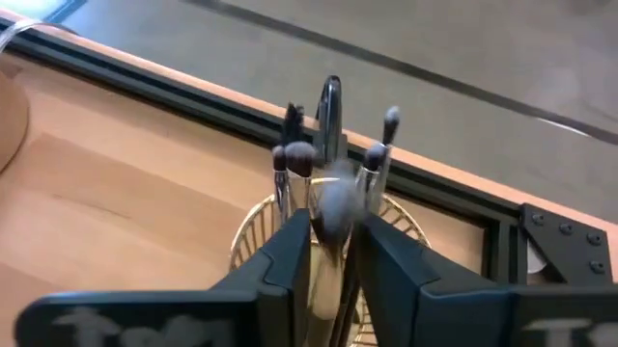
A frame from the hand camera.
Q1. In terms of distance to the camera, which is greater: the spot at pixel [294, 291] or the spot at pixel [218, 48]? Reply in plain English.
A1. When the spot at pixel [294, 291] and the spot at pixel [218, 48] are compared by camera distance, the farther is the spot at pixel [218, 48].

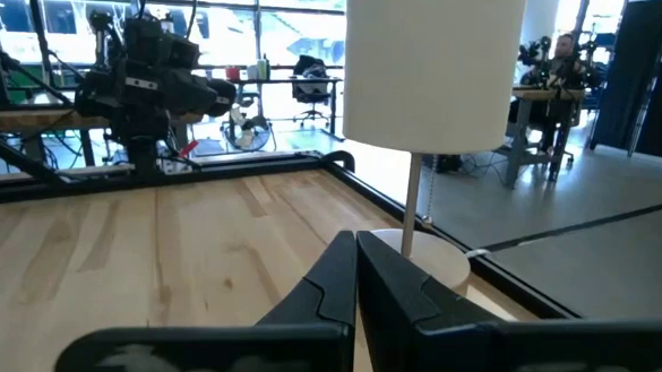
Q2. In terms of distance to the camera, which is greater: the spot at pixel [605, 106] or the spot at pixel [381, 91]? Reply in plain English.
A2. When the spot at pixel [605, 106] and the spot at pixel [381, 91] are compared by camera distance, the farther is the spot at pixel [605, 106].

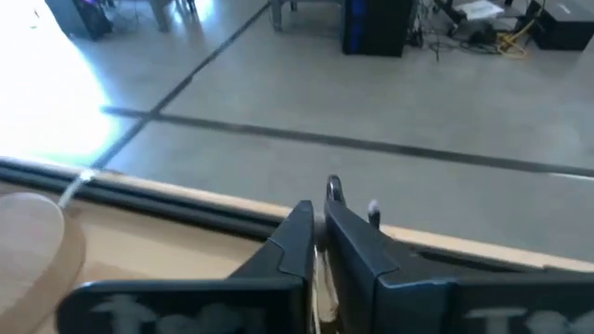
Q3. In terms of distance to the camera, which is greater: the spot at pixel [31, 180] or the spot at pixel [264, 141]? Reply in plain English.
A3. When the spot at pixel [31, 180] and the spot at pixel [264, 141] are compared by camera distance, the farther is the spot at pixel [264, 141].

